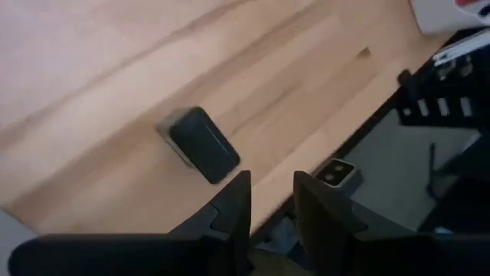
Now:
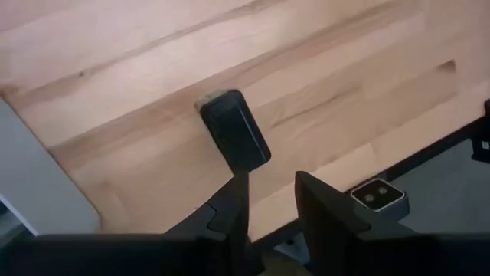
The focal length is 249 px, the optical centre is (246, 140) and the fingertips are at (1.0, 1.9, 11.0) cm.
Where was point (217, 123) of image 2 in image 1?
[187, 140]
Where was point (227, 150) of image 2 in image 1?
[200, 163]
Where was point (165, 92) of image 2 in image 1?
[124, 121]
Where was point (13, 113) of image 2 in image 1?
out of view
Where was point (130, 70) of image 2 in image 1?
[83, 106]
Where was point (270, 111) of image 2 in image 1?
[229, 119]
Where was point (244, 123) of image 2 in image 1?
[211, 134]
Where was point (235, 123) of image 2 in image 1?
[204, 137]
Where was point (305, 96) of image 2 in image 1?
[256, 99]
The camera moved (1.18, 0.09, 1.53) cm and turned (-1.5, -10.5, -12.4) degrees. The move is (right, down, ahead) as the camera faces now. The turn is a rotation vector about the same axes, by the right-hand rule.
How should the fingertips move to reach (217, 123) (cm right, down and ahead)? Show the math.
In image 1: (187, 140)
Lens distortion: small
Corrected for the turn = (187, 140) rotated by (1.5, 10.5, 12.4) degrees = (235, 126)
Disparity in x = 235 − 217 = 18 px
Pixels from centre = 235 − 246 = -11 px
Depth = (focal length × move right − pixels from centre × move ahead) ÷ disparity = (249 × 1.18 − (-11) × 1.53) ÷ 18 = (293.82 − (-16.83)) ÷ 18 = 310.65 ÷ 18 = 17.3 cm
Right of the camera = (x − centre x) × depth ÷ focal length = (217 − 246) × 17.3 ÷ 249 = -2.0 cm
Down from the camera = (y − centre y) × depth ÷ focal length = (123 − 140) × 17.3 ÷ 249 = -1.2 cm
Offset = (right, down, depth) − fingertips = (-2.0, -1.2, 17.3) − (1.0, 1.9, 11.0) = (-3.0, -3.1, 6.3) cm
Between the fingers? no
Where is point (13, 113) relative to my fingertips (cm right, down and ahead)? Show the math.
In image 1: out of view, so can't triangulate
Estimated depth ≈ 19.5 cm
Right of the camera ≈ -18.5 cm
Down from the camera ≈ -2.1 cm
Offset = (right, down, depth) − fingertips = (-18.5, -2.1, 19.5) − (1.0, 1.9, 11.0) = (-19.5, -4.0, 8.5) cm
Between the fingers? no
